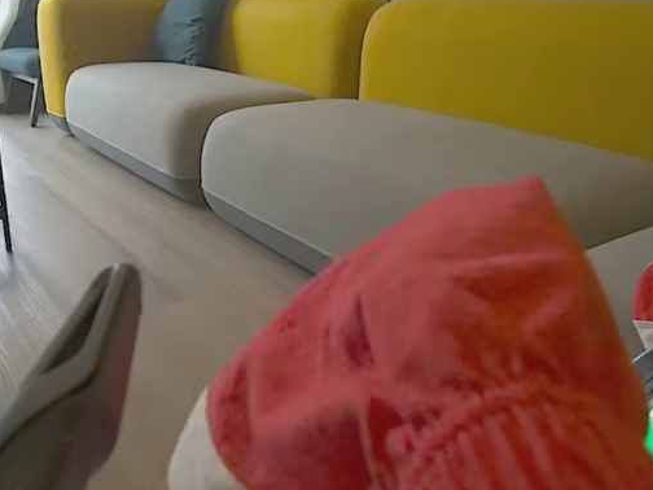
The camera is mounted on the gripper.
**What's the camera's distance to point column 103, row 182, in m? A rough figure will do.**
Roughly 2.11 m from the viewpoint.

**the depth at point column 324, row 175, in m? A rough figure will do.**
That's 1.34 m.

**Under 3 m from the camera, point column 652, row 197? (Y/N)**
Y.

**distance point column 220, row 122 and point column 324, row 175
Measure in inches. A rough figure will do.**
~18 in

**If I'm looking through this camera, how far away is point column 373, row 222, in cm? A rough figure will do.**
Roughly 125 cm.

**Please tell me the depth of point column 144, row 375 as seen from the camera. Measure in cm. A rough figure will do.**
It's about 112 cm away.

